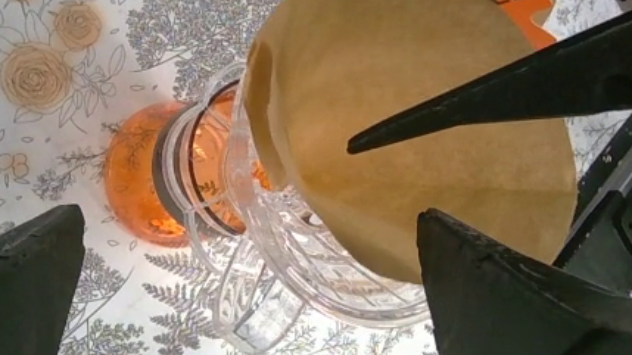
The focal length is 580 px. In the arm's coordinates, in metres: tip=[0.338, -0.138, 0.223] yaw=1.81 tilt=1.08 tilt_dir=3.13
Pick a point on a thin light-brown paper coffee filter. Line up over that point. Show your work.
Thin light-brown paper coffee filter: pixel (377, 33)
Spot straight below the gripper: (95, 229)
Error right in the picture ~ 0.043 m
Error up in the picture ~ 0.057 m
Picture right, in the arm's axes = (cos(yaw), sin(yaw)) = (cos(1.81), sin(1.81)) = (-0.237, 0.972)
Picture up, in the arm's axes = (-sin(yaw), cos(yaw)) = (-0.972, -0.237)
Move = error right * picture right + error up * picture up = 0.043 * (-0.237, 0.972) + 0.057 * (-0.972, -0.237) = (-0.066, 0.028) m
New position = tip + move = (0.338, -0.138) + (-0.066, 0.028) = (0.272, -0.110) m
Length of the move = sqrt((-0.066)**2 + 0.028**2) = 0.072 m
Lined up to begin with (within 0.02 m)? 0.072 >= 0.02, so no
